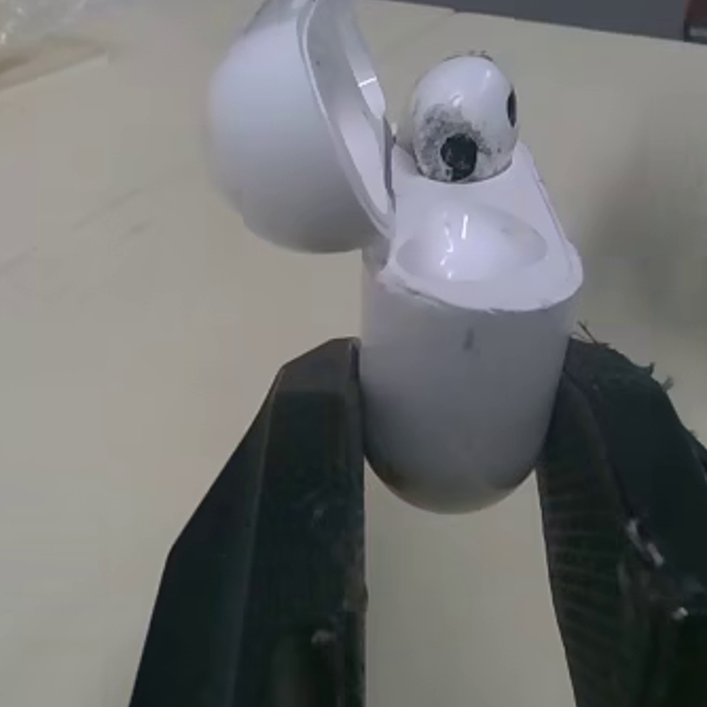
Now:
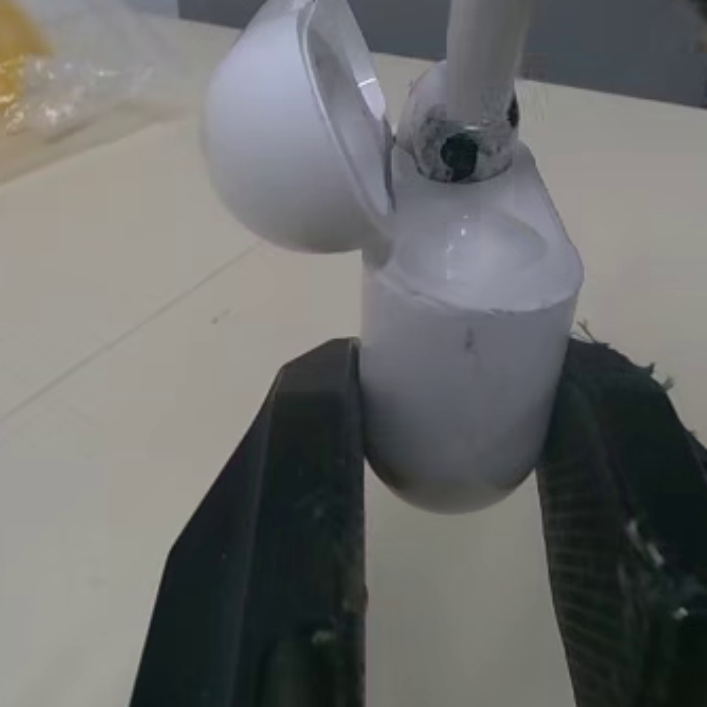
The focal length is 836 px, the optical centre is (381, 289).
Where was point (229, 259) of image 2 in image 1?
[152, 179]
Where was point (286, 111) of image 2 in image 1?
moved
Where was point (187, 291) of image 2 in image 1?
[104, 208]
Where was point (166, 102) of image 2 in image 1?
[108, 38]
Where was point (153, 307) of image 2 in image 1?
[66, 223]
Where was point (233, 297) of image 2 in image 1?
[151, 213]
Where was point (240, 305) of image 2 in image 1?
[157, 221]
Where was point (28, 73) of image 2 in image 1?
out of view
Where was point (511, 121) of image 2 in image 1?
on the gripper
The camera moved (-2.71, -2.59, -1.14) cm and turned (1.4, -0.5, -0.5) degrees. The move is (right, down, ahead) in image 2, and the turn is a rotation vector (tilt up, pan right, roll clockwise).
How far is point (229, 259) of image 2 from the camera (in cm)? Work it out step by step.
In image 1: (152, 179)
Lens distortion: small
Corrected for the turn = (152, 179) rotated by (-1.4, 0.5, 0.5) degrees = (161, 198)
Parallax in x = 161 − 229 = -68 px
Pixels from centre = 161 − 381 = -220 px
Depth = (focal length × move right − pixels from centre × move ahead) ÷ parallax = (836 × (-2.71) − (-220) × (-1.14)) ÷ (-68) = (-2265.56 − 250.8) ÷ (-68) = -2516.36 ÷ (-68) = 37.0 cm
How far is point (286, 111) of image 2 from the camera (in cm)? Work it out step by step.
In image 1: it moved, so can't triangulate
Estimated depth ≈ 6.5 cm
